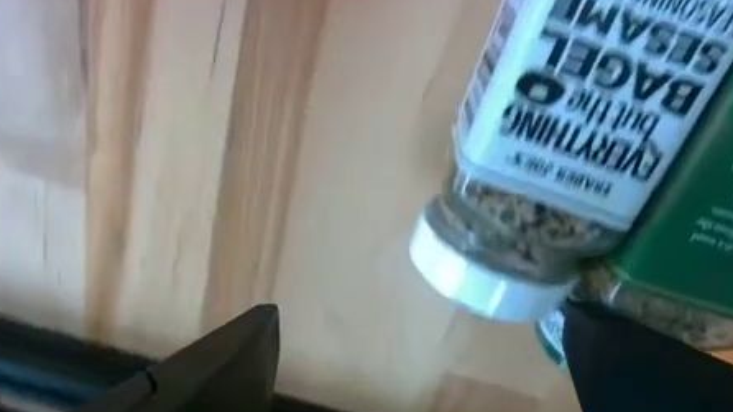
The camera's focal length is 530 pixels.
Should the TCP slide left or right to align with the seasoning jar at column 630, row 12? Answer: Right.
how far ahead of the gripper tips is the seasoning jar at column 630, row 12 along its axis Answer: About 0.9 centimetres.
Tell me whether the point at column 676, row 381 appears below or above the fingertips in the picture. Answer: Below.
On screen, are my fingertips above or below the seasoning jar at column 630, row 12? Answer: Below.
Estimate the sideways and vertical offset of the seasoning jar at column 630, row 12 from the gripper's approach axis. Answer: Right 3.7 centimetres; up 6.0 centimetres.
